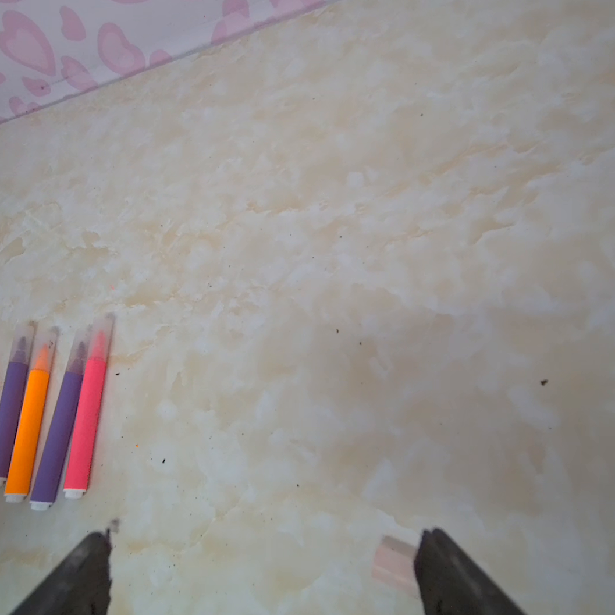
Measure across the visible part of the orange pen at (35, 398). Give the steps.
Physical size ≈ 13.9 cm
Edges: (15, 501), (49, 330)
Apparent size = √((49 − 15)² + (501 − 330)²) = 174 px
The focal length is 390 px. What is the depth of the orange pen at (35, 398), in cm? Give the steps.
Depth = focal length × physical size / apparent size = 390 × 13.9 / 174 = 31.2 cm
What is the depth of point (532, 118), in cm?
26.7
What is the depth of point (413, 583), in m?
0.198
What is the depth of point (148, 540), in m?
0.257
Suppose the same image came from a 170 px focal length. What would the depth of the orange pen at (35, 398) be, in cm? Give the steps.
Depth = focal length × physical size / apparent size = 170 × 13.9 / 174 = 13.6 cm
